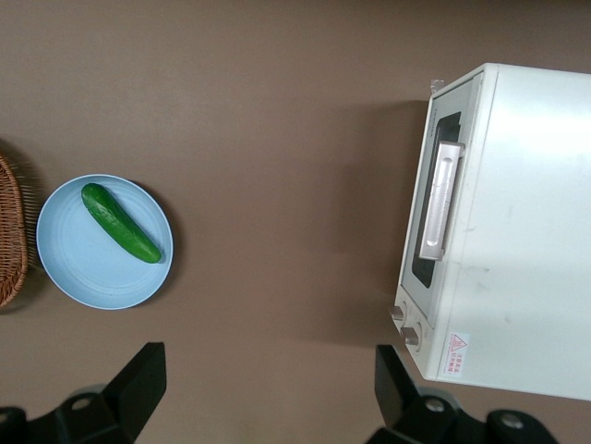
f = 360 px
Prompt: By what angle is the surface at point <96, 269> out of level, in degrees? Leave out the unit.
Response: 1

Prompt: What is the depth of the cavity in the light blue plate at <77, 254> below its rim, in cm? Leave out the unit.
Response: 1.7

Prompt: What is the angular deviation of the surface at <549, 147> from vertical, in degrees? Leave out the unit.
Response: 90

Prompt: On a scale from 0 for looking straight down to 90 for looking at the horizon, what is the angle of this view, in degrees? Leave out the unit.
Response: 9

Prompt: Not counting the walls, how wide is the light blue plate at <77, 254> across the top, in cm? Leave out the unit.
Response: 21.3

